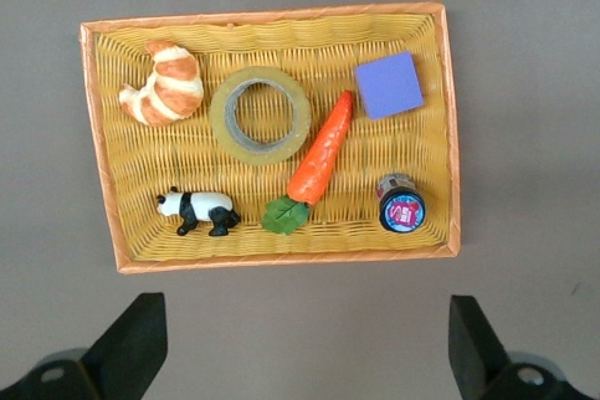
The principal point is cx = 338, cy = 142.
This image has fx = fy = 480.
Find the displacement vector from the gripper fingertips to the croissant, in inches, with components along the camera axes, x right, y down, z forward. (-6.8, -4.6, 14.5)
Report the 3D vector pointing from the gripper's fingertips to the tape. Axes: x right, y down, z forward. Units: inches. (-3.1, -1.9, 14.9)
